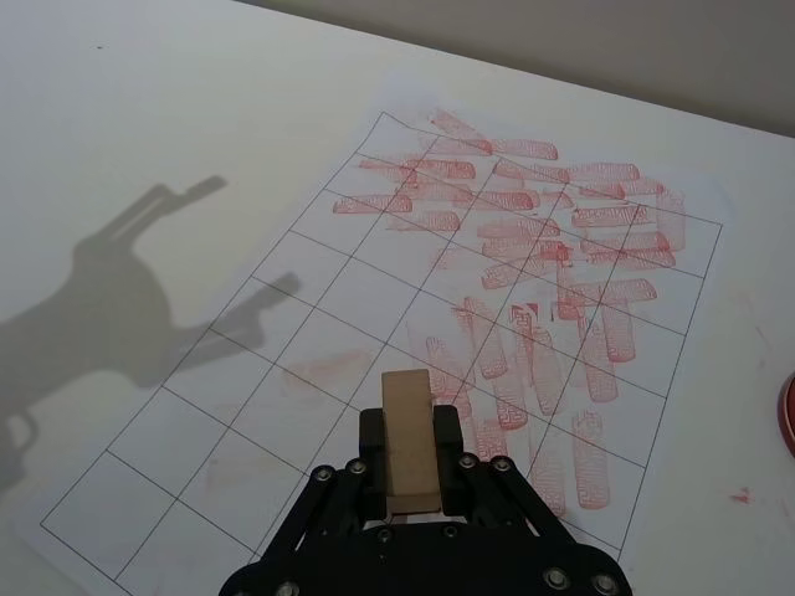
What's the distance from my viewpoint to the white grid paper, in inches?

9.4 inches

